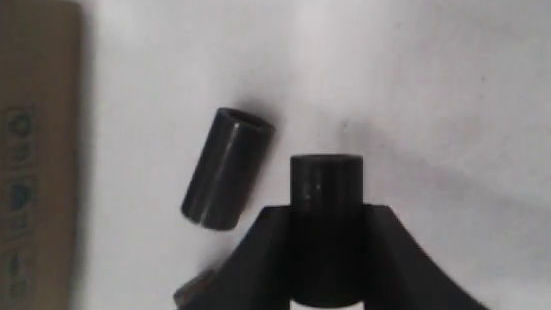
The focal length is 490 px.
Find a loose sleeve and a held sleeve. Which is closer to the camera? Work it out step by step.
Loose sleeve: at (227, 170), depth ≈ 13.3 cm
Held sleeve: at (325, 194), depth ≈ 10.8 cm
Depths: 10.8 < 13.3
Closer to the camera: held sleeve
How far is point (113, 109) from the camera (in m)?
0.15
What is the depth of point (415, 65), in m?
0.13
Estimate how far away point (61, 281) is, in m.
0.15
